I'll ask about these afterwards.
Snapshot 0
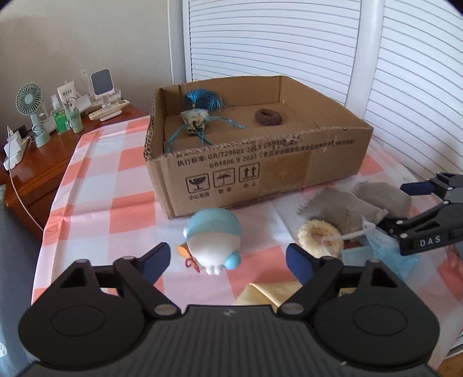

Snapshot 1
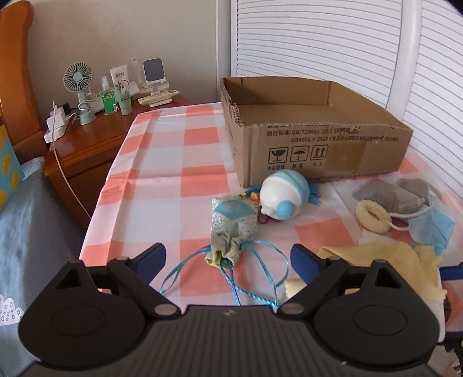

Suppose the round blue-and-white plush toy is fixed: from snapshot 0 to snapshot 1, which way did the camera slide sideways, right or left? left
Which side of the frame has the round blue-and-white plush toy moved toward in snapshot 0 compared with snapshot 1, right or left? left
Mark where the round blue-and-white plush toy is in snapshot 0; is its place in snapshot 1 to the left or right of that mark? right
